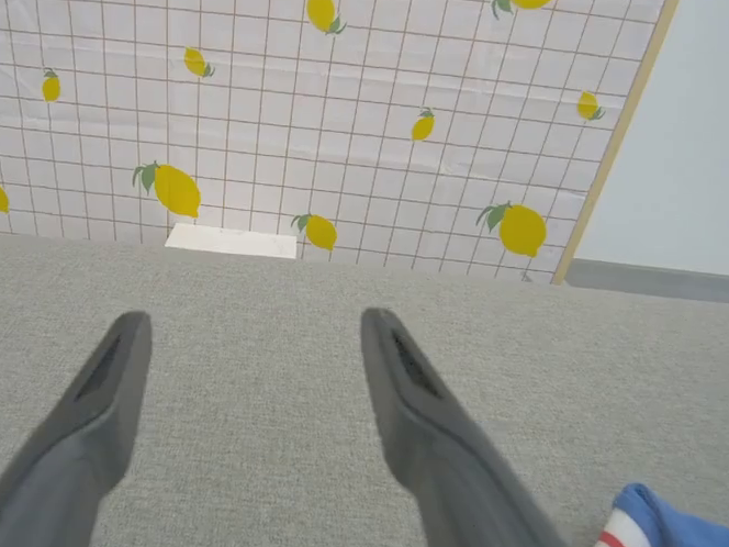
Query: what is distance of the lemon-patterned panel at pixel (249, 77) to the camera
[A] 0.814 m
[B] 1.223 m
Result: A
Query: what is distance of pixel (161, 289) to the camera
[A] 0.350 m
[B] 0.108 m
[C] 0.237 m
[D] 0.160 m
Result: A
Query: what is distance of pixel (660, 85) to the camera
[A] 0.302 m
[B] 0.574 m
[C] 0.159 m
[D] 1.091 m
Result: D
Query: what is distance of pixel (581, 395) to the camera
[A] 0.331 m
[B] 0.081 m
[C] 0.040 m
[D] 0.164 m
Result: A
